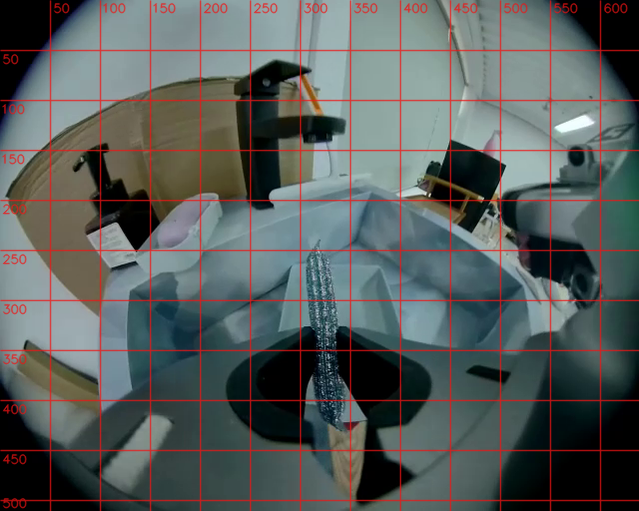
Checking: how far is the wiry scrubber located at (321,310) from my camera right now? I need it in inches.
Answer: 4.0 inches.
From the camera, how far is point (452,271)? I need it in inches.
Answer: 8.9 inches.
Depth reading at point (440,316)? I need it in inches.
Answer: 8.7 inches.
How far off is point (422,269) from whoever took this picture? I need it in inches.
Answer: 10.8 inches.
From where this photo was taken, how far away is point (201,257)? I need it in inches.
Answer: 5.4 inches.
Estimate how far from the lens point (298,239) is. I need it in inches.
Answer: 9.0 inches.
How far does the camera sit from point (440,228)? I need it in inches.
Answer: 8.6 inches.
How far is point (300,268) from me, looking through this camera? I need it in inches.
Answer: 10.1 inches.
